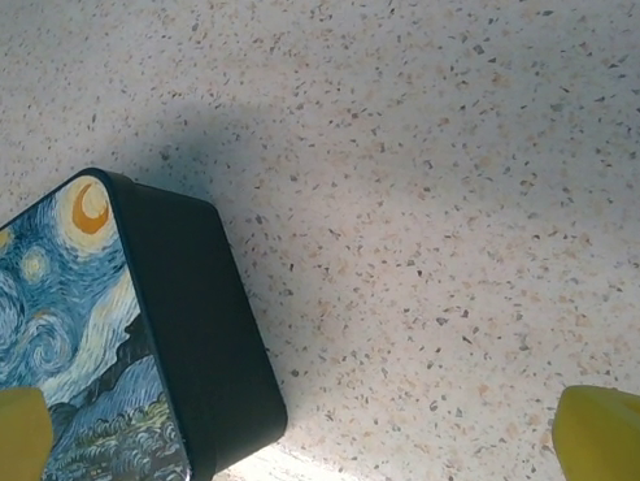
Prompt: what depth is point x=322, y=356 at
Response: 230 mm

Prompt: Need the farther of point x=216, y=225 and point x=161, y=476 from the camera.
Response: Point x=216, y=225

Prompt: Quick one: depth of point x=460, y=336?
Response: 208 mm

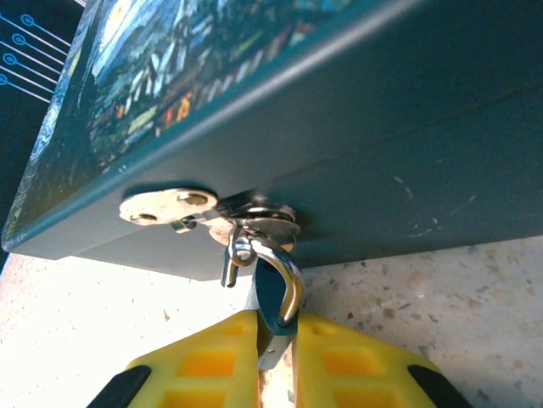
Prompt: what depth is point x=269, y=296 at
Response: 89 mm

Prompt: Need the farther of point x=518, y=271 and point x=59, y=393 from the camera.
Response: Point x=59, y=393

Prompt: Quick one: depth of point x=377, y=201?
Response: 63 mm

